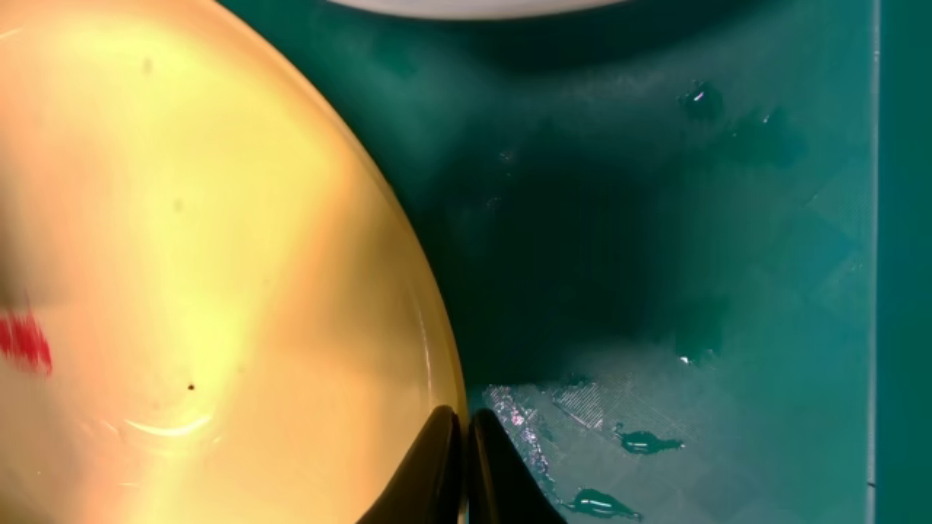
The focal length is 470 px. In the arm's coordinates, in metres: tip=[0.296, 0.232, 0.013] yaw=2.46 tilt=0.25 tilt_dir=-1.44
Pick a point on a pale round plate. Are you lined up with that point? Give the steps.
Pale round plate: pixel (219, 281)
Spot straight below the gripper: (474, 390)
Gap right in the picture ≈ -0.063 m
Gap up in the picture ≈ 0.024 m
Picture right, in the arm's axes = (cos(yaw), sin(yaw)) = (cos(2.46), sin(2.46)) = (-0.777, 0.630)
Picture up, in the arm's axes = (-sin(yaw), cos(yaw)) = (-0.630, -0.777)
Move = gap right * picture right + gap up * picture up = -0.063 * (-0.777, 0.630) + 0.024 * (-0.630, -0.777) = (0.034, -0.058) m
New position = tip + move = (0.296, 0.232) + (0.034, -0.058) = (0.330, 0.174) m
Length of the move = sqrt(0.034^2 + (-0.058)^2) = 0.067 m
Lined up (within 0.02 m)? 0.067 >= 0.02, so no
